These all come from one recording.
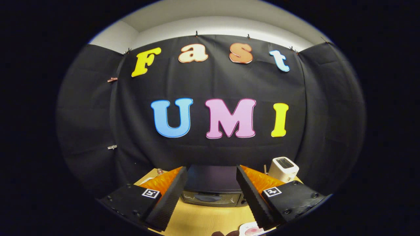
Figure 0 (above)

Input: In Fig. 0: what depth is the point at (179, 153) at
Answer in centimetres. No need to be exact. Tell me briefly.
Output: About 70 centimeters from the camera.
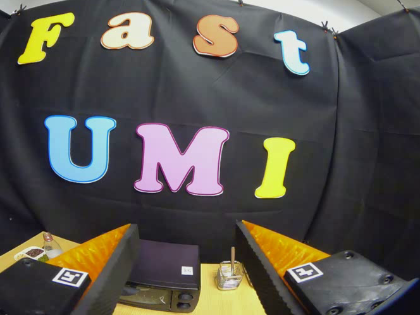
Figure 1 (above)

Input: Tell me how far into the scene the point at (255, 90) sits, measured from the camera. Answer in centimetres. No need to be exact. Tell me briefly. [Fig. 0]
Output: Looks like 63 centimeters.
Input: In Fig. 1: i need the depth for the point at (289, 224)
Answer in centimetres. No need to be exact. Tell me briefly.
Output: That's 85 centimeters.
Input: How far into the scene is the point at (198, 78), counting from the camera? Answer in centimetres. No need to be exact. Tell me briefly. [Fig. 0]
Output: 62 centimeters.
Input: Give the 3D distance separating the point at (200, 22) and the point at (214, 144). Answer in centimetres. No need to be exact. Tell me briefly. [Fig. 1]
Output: approx 57 centimeters
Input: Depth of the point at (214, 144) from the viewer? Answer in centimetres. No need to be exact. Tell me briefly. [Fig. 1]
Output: I'd estimate 73 centimeters.
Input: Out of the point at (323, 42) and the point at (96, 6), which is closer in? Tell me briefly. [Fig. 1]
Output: The closer one is the point at (96, 6).
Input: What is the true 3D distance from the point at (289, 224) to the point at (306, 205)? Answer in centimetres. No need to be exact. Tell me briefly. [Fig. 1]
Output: About 13 centimeters.
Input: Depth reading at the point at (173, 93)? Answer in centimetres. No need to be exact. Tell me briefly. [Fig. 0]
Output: 64 centimeters or so.
